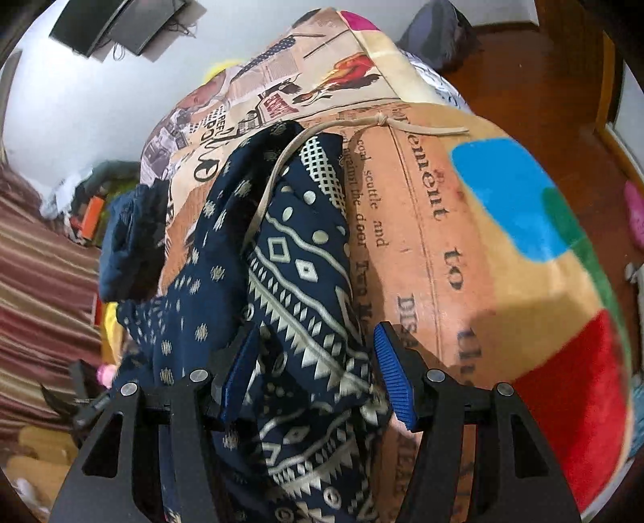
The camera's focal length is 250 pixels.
**What depth would a depth sensor at the camera report for point (279, 283), in mm? A rough figure will do. Spell it out.**
one hundred twenty-eight millimetres

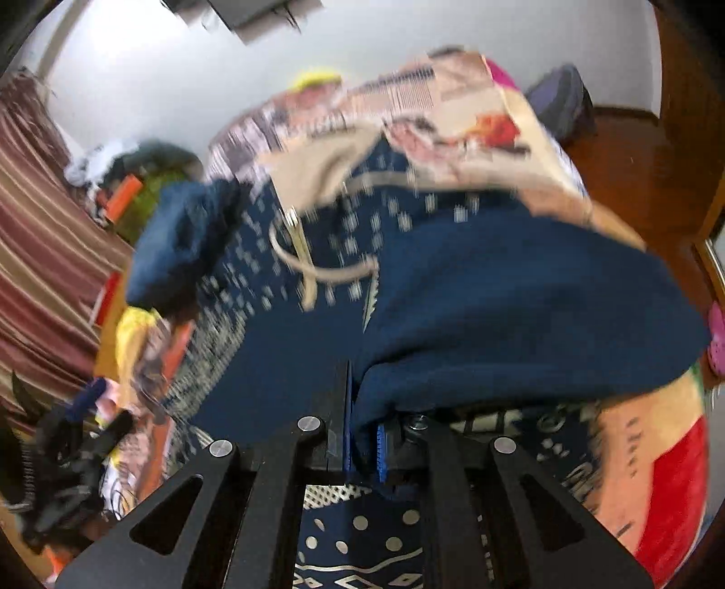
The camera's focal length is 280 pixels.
**What depth would a depth sensor at the camera report for point (229, 157), in mm? A rough figure will do. Spell it out.**
five hundred forty-two millimetres

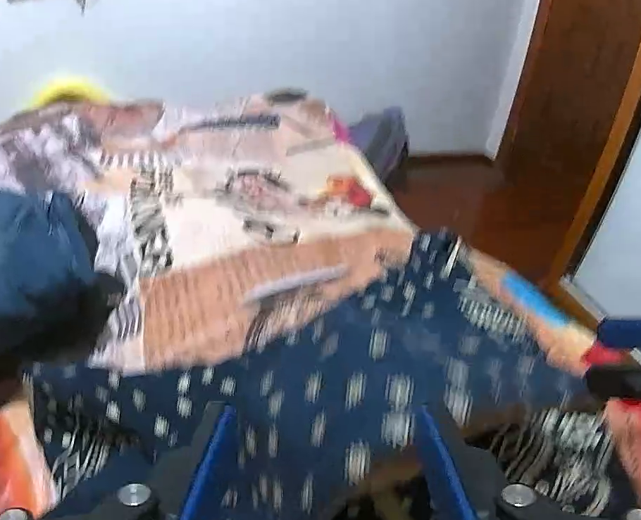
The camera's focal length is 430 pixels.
**What depth would a depth sensor at the camera report for point (29, 433), in mm? A rough figure will do. Spell it out.**
three hundred twenty-two millimetres

